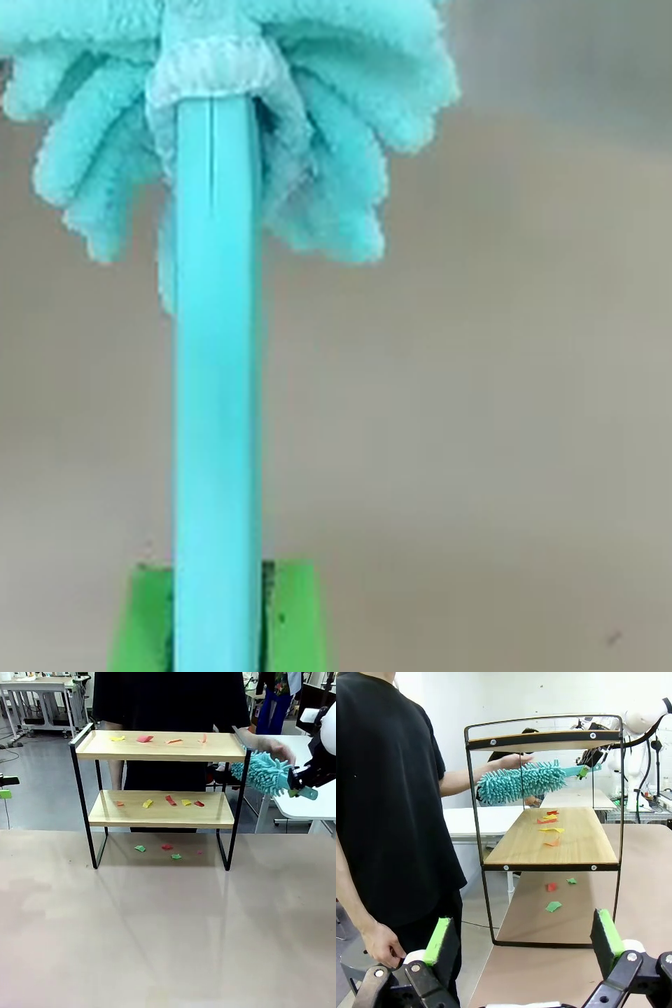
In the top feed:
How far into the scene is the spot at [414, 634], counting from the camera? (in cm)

Roughly 40 centimeters.

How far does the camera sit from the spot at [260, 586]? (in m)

Maybe 0.12 meters.

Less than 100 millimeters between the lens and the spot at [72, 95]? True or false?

False

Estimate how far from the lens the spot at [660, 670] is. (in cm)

Somewhere near 40 centimeters.

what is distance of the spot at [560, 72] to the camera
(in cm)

Roughly 138 centimeters.

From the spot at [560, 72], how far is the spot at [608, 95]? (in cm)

~7 centimeters

